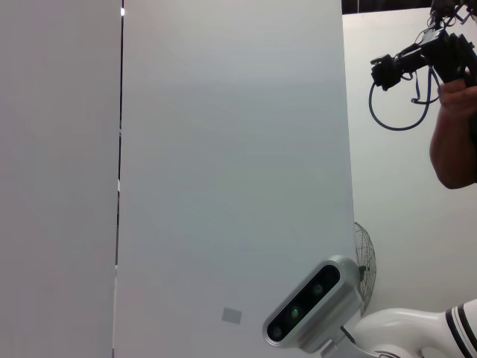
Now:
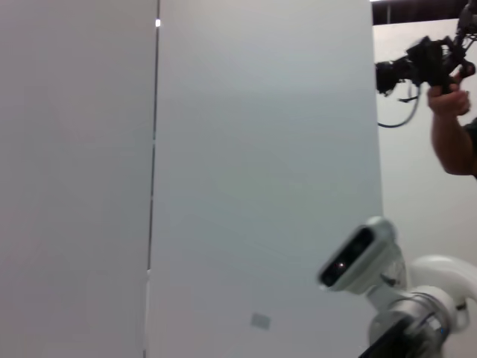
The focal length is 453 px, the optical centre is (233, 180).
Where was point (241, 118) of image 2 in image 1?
[209, 109]
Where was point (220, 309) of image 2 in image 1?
[190, 305]
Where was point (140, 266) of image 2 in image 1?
[107, 264]
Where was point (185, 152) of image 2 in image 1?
[152, 145]
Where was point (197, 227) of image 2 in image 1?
[165, 223]
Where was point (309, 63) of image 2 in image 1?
[279, 53]
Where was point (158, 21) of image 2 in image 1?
[123, 10]
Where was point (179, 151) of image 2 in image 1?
[146, 144]
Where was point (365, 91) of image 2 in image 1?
[335, 82]
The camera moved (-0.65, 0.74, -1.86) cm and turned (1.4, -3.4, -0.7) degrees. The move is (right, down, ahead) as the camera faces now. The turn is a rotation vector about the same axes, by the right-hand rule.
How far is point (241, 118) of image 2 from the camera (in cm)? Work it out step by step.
Same point in image 1: (209, 109)
Lens distortion: small
Corrected for the turn = (209, 109) rotated by (-1.4, 3.4, 0.7) degrees = (237, 120)
Disparity in x = 237 - 241 = -4 px, too small to triangulate
Estimated depth ~ 82.5 cm
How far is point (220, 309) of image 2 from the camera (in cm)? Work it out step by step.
Same point in image 1: (190, 305)
Lens distortion: small
Corrected for the turn = (190, 305) rotated by (-1.4, 3.4, 0.7) degrees = (215, 316)
Disparity in y = 316 - 309 = 7 px, too small to triangulate
Estimated depth ~ 78.4 cm
